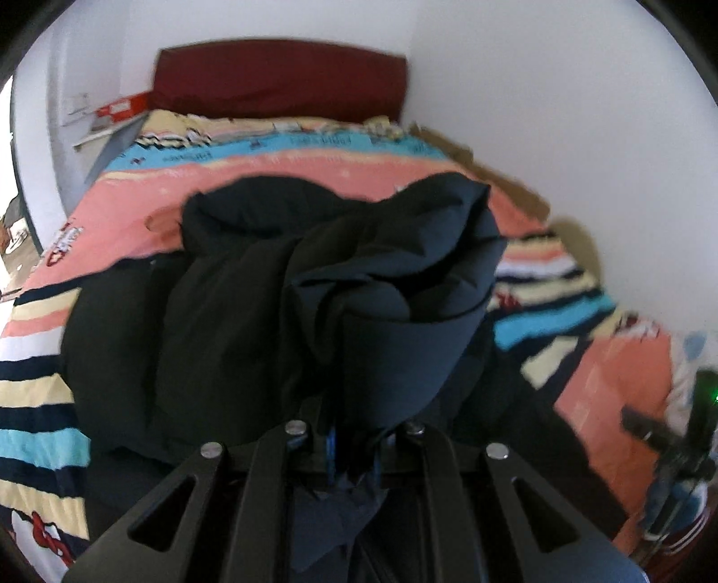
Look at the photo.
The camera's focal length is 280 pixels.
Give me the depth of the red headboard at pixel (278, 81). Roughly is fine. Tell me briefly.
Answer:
1057 mm from the camera.
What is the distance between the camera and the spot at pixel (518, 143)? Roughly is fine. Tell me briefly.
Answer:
Close to 781 mm.
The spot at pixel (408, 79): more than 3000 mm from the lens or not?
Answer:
no
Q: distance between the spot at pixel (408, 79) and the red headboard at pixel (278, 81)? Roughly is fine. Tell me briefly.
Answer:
Somewhere around 794 mm.
